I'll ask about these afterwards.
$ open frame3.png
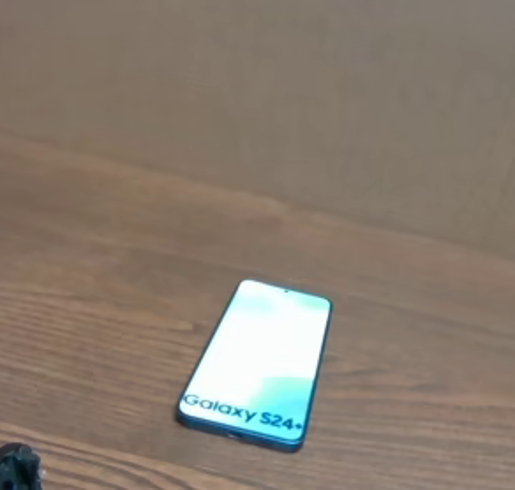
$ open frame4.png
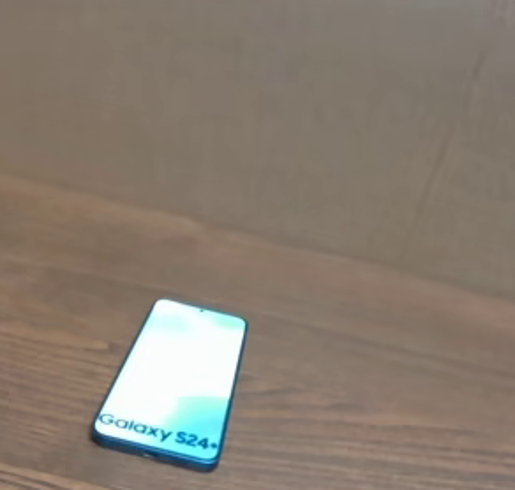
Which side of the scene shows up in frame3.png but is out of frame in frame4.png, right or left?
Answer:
left
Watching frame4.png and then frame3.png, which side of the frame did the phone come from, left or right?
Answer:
left
